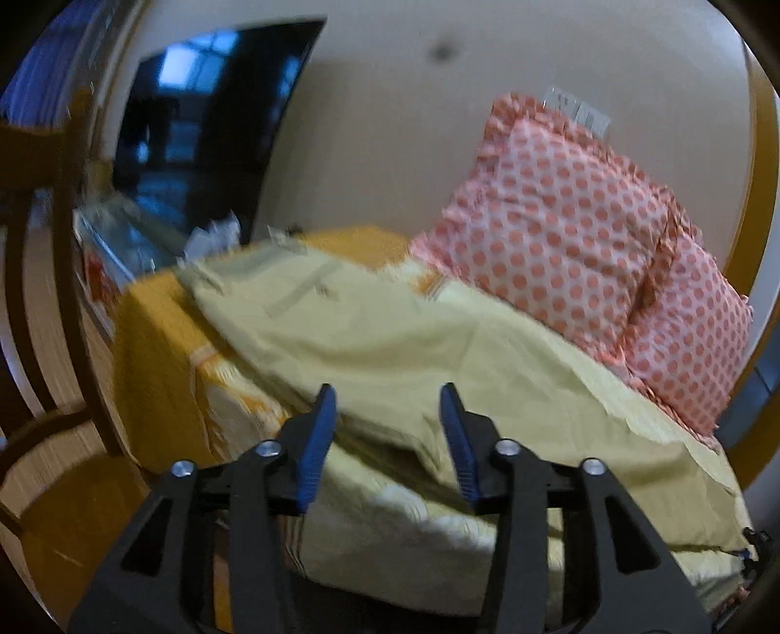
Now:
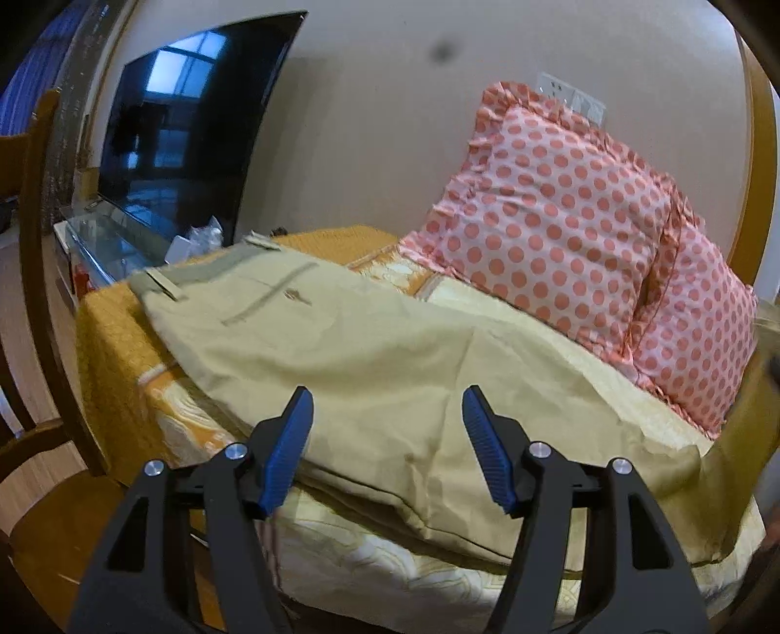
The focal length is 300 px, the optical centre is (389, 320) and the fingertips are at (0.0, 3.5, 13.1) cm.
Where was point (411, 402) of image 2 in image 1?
[423, 382]
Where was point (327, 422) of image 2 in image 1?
[356, 395]
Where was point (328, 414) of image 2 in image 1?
[357, 388]
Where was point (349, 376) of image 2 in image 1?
[373, 358]
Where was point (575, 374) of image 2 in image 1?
[566, 370]
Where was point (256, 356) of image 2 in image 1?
[297, 339]
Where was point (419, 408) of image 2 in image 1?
[429, 387]
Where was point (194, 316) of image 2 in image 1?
[239, 304]
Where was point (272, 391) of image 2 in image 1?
[315, 367]
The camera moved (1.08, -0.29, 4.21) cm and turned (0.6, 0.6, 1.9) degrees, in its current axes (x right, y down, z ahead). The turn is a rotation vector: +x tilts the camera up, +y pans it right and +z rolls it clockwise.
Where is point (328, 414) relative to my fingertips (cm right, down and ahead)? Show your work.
In image 1: (357, 388)
Lens distortion: too large to triangulate
Depth ≈ 14.4 cm
Right of the camera ≈ -3.1 cm
Down from the camera ≈ 4.8 cm
From the fingertips = (right, down, depth) - fingertips = (-3.1, 4.8, 14.4) - (0.0, 3.5, 13.1) = (-3.1, 1.3, 1.3) cm
Is that point where the fingertips would close? maybe
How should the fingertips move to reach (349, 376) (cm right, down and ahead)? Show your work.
In image 1: (373, 358)
Lens distortion: small
Without the rotation = (373, 358) rotated by (-0.6, -0.6, -1.9) degrees = (371, 362)
Disparity in x = 371 - 349 = 22 px
Pixels from centre = 371 - 389 = -18 px
Depth = (focal length × move right - pixels from centre × move ahead) / disparity = (300 × 1.08 - (-18) × 4.21) / 22 = (324 - (-75.78)) / 22 = 399.78 / 22 = 18.2 cm
Right of the camera = (x - centre x) × depth / focal length = (349 - 389) × 18.2 / 300 = -2.4 cm
Down from the camera = (y - centre y) × depth / focal length = (376 - 320) × 18.2 / 300 = 3.4 cm
From the fingertips = (right, down, depth) - fingertips = (-2.4, 3.4, 18.2) - (0.0, 3.5, 13.1) = (-2.4, -0.1, 5.1) cm
Is that point where the fingertips would close? no
